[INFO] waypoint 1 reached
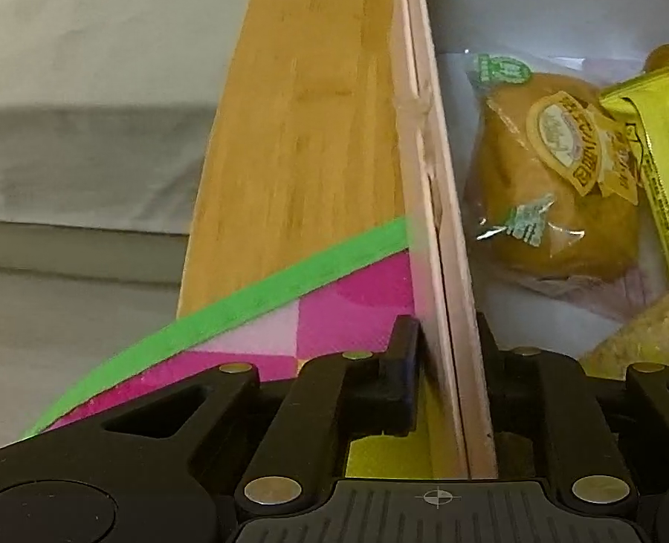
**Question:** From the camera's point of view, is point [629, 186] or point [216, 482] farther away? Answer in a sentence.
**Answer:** The more distant is point [629, 186].

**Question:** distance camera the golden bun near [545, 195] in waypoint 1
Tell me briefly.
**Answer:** Maybe 0.151 m.

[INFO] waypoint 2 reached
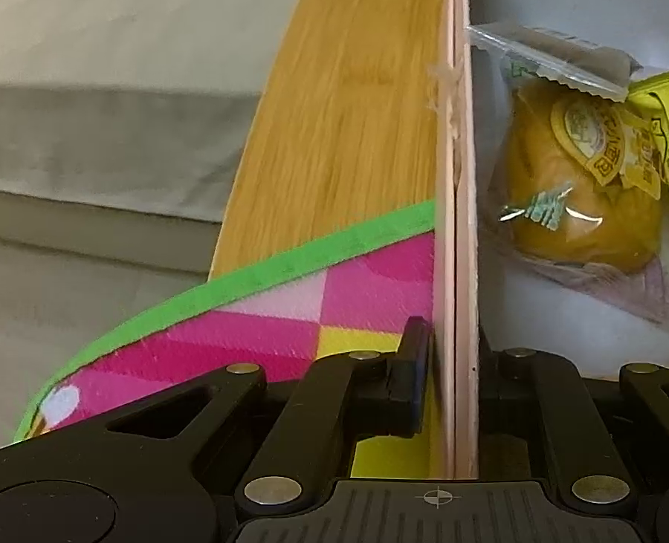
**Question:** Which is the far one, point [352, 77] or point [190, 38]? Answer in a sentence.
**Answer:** Point [190, 38] is farther.

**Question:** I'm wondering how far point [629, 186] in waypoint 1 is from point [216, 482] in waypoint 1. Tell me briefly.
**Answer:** Around 0.144 m, point to point.

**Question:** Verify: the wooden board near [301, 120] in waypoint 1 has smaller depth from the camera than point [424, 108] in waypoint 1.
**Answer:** no

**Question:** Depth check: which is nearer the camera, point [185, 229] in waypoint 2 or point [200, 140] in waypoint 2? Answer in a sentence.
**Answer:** That's point [200, 140] in waypoint 2.

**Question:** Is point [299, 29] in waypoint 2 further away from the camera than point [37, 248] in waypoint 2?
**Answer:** no

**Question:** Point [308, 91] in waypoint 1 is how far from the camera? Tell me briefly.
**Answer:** Somewhere near 0.223 m.

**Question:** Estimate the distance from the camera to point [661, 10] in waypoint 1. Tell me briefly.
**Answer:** Depth: 0.184 m.

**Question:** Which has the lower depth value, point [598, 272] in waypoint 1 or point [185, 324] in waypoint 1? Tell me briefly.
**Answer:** Looks like point [598, 272] in waypoint 1.

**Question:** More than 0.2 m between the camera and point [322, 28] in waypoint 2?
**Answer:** yes

